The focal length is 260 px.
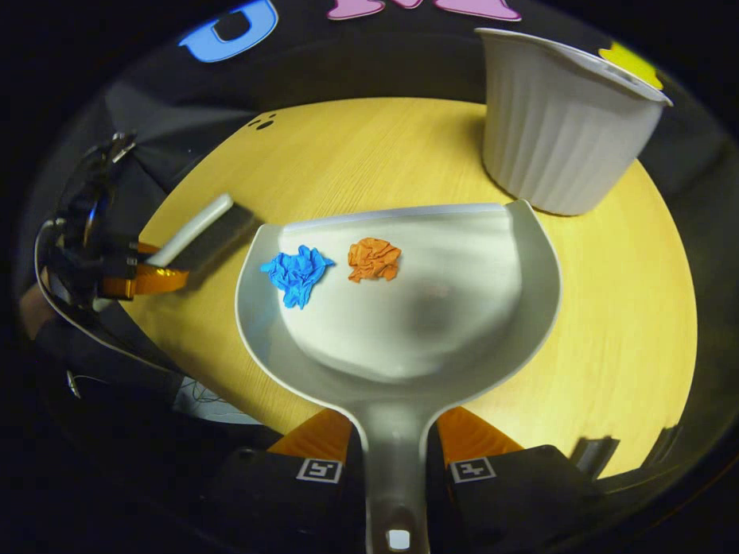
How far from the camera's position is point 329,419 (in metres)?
0.109

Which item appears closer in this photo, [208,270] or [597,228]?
[597,228]

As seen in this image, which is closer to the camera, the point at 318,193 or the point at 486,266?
the point at 486,266

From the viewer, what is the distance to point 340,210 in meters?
0.287

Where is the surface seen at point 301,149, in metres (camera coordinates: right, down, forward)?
(-0.122, -0.246, 0.377)

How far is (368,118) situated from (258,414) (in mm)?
538

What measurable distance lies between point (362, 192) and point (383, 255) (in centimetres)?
15.0

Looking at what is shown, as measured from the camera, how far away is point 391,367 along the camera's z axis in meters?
0.150

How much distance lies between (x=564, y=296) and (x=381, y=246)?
0.180 metres

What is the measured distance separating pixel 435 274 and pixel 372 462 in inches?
5.43

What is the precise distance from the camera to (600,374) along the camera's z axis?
0.474ft

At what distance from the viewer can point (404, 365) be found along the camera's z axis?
15.0 centimetres

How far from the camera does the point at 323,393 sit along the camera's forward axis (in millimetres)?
123

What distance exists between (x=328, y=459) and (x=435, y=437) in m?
0.047

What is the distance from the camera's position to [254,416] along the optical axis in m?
0.197

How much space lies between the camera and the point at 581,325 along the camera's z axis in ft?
0.566

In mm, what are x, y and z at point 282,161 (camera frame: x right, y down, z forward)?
(-149, -218, 370)

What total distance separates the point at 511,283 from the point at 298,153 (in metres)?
0.390

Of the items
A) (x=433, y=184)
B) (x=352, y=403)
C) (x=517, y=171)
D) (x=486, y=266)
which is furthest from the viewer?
(x=433, y=184)

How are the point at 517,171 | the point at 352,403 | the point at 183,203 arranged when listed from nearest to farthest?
the point at 352,403, the point at 517,171, the point at 183,203

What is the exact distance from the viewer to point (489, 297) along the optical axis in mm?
155

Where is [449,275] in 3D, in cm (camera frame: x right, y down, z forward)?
(5.5, -0.1, 17.0)
